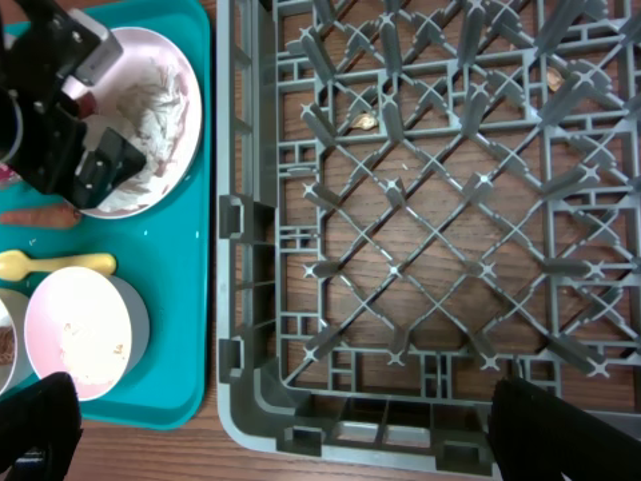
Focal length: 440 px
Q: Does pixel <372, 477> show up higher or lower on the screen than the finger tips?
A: lower
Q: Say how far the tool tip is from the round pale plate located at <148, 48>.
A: roughly 40.3 cm
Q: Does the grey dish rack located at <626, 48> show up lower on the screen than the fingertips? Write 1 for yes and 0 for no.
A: 0
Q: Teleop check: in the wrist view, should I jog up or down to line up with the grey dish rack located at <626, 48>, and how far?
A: up: 6.7 cm
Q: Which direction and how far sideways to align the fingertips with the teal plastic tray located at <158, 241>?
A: left: 12.2 cm
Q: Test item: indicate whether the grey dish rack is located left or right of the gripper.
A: right
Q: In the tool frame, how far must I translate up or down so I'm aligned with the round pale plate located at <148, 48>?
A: up: 6.5 cm
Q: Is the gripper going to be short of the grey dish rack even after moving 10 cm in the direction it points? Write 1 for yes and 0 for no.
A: 1
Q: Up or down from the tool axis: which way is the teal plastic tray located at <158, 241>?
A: down
